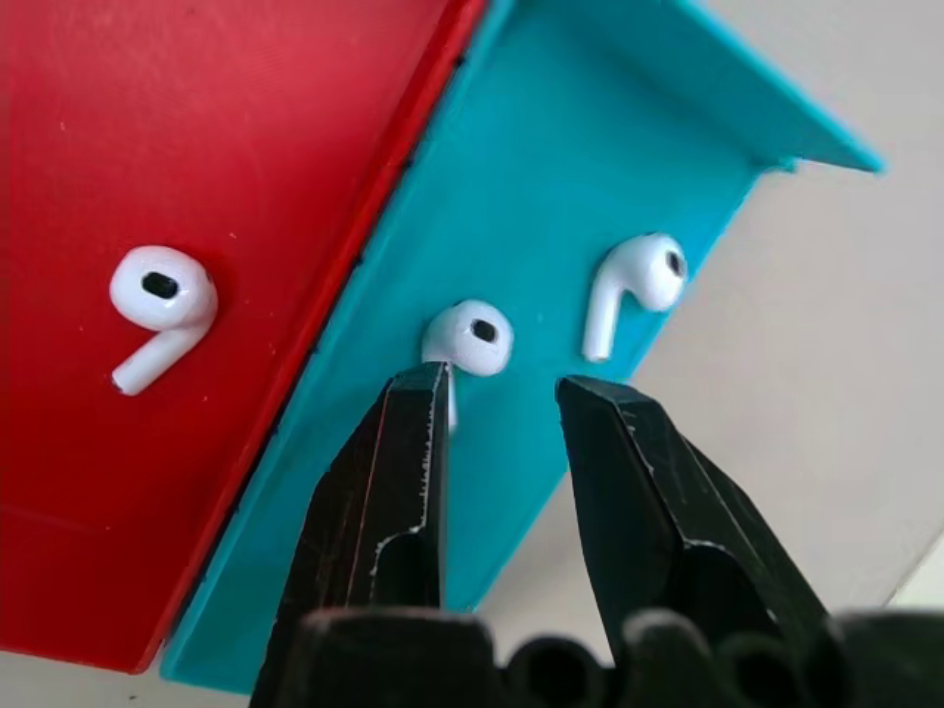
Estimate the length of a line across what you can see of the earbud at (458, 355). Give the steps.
Physical size ≈ 1.4 cm
Edge pixels: (427, 329), (481, 375)
Apparent size = √((481 - 427)² + (375 - 329)²) = 71 px
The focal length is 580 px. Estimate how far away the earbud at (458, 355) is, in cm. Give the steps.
Distance from the camera = focal length × physical size / apparent size = 580 × 1.4 / 71 = 11.4 cm
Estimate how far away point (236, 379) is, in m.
0.113
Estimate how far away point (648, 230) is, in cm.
12.8
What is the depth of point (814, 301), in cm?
14.1
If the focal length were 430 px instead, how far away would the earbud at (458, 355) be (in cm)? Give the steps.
Distance from the camera = focal length × physical size / apparent size = 430 × 1.4 / 71 = 8.5 cm
